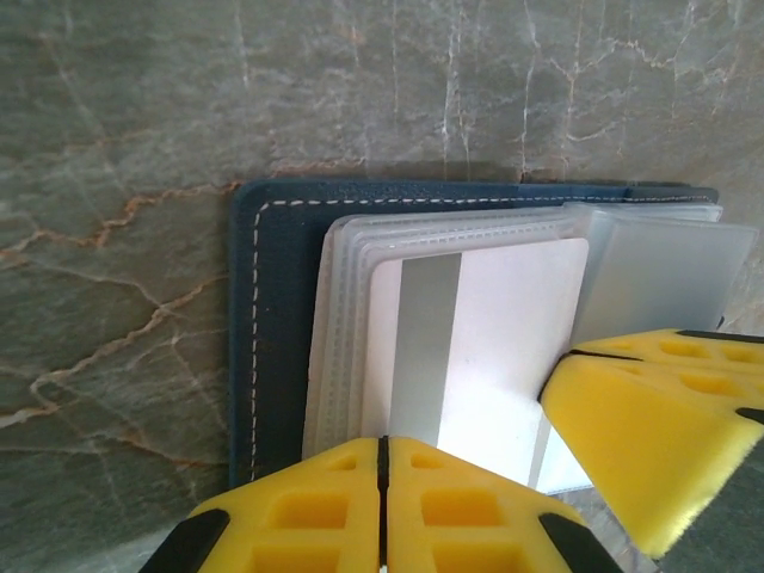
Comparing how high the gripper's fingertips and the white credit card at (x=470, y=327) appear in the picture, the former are lower.
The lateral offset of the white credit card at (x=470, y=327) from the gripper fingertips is 0.02 m to the right.
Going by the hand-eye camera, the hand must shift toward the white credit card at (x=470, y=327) up.
